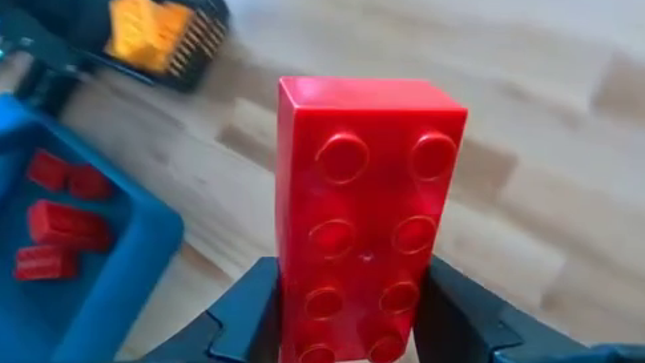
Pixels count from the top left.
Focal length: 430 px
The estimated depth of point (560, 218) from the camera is 0.26 m.
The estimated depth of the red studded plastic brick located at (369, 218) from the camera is 0.08 m.
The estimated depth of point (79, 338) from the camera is 0.31 m.
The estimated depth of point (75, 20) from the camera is 0.43 m.
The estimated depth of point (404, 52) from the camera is 0.34 m.
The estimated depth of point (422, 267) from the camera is 0.09 m.
